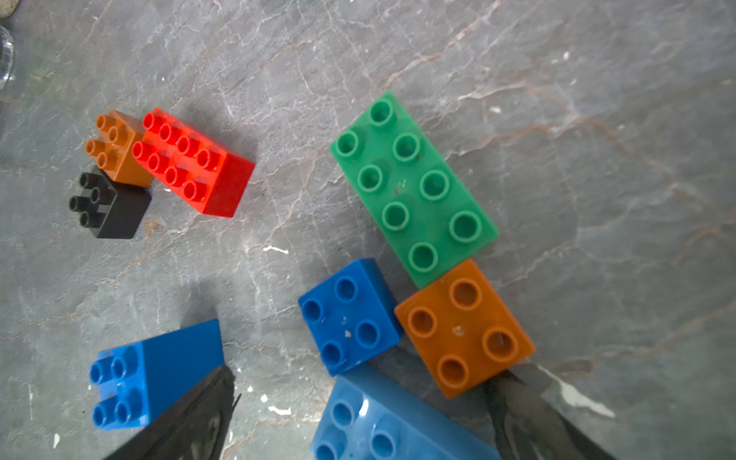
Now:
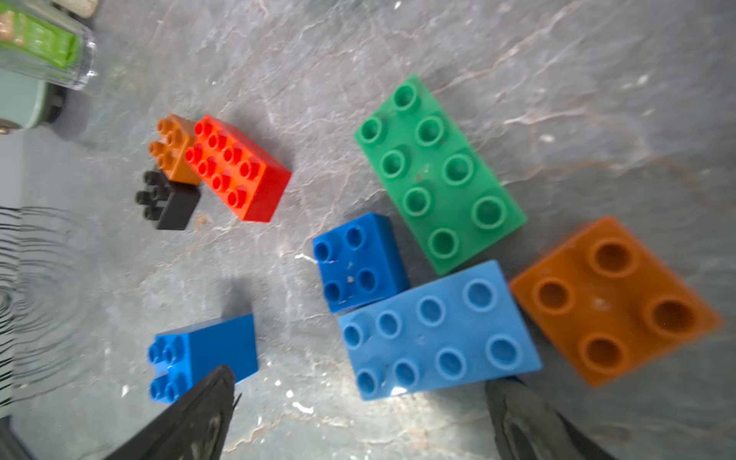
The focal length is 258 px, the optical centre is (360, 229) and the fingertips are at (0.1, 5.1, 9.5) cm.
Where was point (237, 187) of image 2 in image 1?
[195, 179]
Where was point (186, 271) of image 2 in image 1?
[135, 284]
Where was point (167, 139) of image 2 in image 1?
[109, 136]
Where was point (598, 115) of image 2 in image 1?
[535, 86]
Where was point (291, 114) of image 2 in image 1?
[251, 105]
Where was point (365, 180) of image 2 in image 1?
[332, 164]
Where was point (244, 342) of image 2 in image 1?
[209, 350]
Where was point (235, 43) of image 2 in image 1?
[186, 37]
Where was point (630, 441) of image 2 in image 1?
[592, 371]
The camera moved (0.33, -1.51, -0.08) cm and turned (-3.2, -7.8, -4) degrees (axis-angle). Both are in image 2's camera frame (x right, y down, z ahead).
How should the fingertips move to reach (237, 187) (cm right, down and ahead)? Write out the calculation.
In image 1: (195, 179)
Lens distortion: small
With the camera's turn undone = (195, 179) rotated by (3.2, 7.8, 4) degrees = (243, 158)
Parallax in y = 158 - 187 = -29 px
Pixels from centre = 158 - 229 = -71 px
Depth = (focal length × move down - pixels from centre × move ahead) / parallax = (258 × (-1.51) - (-71) × (-0.08)) / (-29) = (-389.58 - 5.68) / (-29) = -395.26 / (-29) = 13.6 cm
Right of the camera = (x - centre x) × depth / focal length = (237 - 360) × 13.6 / 258 = -6.5 cm
Down from the camera = (y - centre y) × depth / focal length = (187 - 229) × 13.6 / 258 = -2.2 cm
Offset = (right, down, depth) - fingertips = (-6.5, -2.2, 13.6) - (0.1, 5.1, 9.5) = (-6.6, -7.3, 4.1) cm
Between the fingers? no
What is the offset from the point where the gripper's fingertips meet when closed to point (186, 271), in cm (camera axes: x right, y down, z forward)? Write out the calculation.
In image 1: (135, 284)
Lens distortion: small
With the camera's turn undone = (135, 284) rotated by (3.2, 7.8, 4) degrees = (190, 251)
Parallax in y = 251 - 271 = -20 px
Pixels from centre = 251 - 229 = 22 px
Depth = (focal length × move down - pixels from centre × move ahead) / parallax = (258 × (-1.51) - 22 × (-0.08)) / (-20) = (-389.58 - (-1.76)) / (-20) = -387.82 / (-20) = 19.4 cm
Right of the camera ≈ -13.1 cm
Down from the camera ≈ 3.0 cm
Offset = (right, down, depth) - fingertips = (-13.1, 3.0, 19.4) - (0.1, 5.1, 9.5) = (-13.2, -2.1, 9.9) cm
Between the fingers? no
